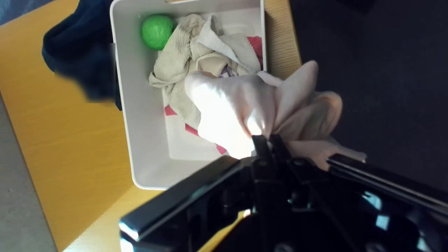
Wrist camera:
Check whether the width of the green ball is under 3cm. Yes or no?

No.

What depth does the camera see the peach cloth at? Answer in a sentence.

By my estimate, the peach cloth is 18.7cm from the camera.

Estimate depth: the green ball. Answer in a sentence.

The estimated depth of the green ball from the camera is 55.7cm.

